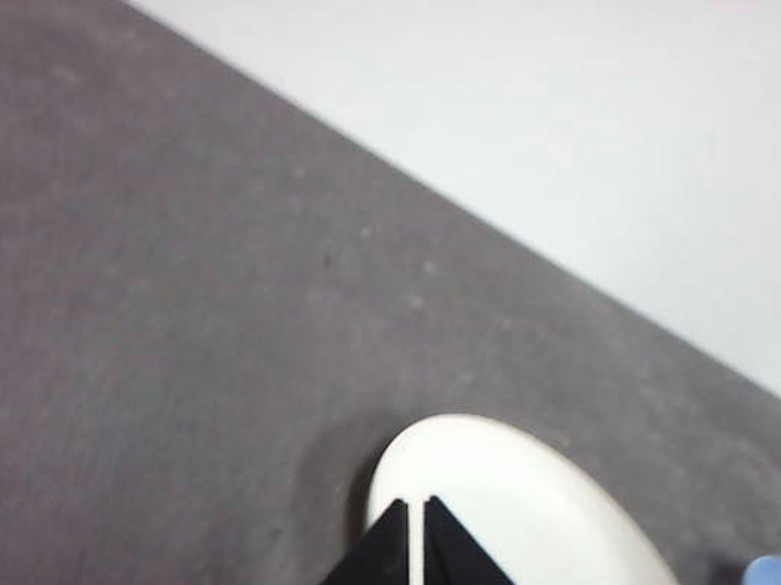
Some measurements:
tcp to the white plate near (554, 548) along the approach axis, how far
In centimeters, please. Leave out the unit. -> 21.7
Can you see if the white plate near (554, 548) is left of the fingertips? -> no
